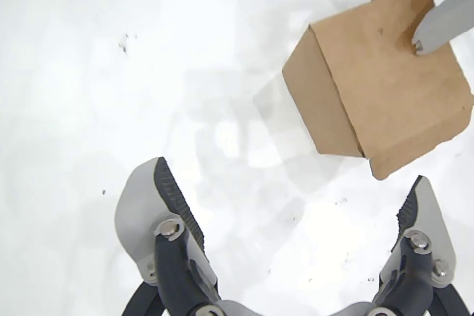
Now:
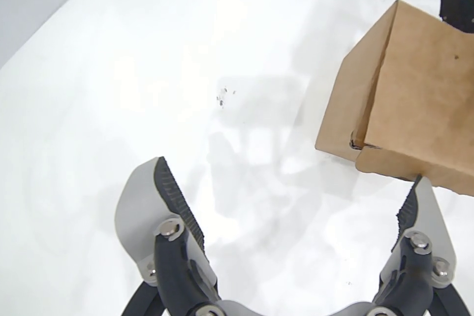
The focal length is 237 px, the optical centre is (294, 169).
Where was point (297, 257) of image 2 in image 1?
[233, 198]
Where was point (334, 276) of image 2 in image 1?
[276, 212]
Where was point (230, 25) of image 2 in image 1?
out of view
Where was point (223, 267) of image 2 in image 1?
hidden
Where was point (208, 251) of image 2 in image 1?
hidden
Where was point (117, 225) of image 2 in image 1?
on the gripper
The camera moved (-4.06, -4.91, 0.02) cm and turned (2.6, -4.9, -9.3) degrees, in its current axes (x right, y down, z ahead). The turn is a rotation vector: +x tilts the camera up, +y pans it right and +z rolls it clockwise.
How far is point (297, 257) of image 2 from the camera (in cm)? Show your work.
Same point in image 1: (233, 198)
Lens distortion: small
Without the rotation = (233, 198) rotated by (-2.6, 4.9, 9.3) degrees = (249, 200)
Parallax in y = 200 − 257 = -57 px
Pixels from centre = 200 − 169 = 31 px
Depth = (focal length × move down − pixels from centre × move ahead) ÷ parallax = (237 × (-4.91) − 31 × 0.02) ÷ (-57) = (-1163.67 − 0.62) ÷ (-57) = -1164.29 ÷ (-57) = 20.4 cm
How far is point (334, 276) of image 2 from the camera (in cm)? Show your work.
Same point in image 1: (276, 212)
Lens distortion: small
Without the rotation = (276, 212) rotated by (-2.6, 4.9, 9.3) degrees = (289, 221)
Parallax in y = 221 − 276 = -55 px
Pixels from centre = 221 − 169 = 52 px
Depth = (focal length × move down − pixels from centre × move ahead) ÷ parallax = (237 × (-4.91) − 52 × 0.02) ÷ (-55) = (-1163.67 − 1.04) ÷ (-55) = -1164.71 ÷ (-55) = 21.2 cm
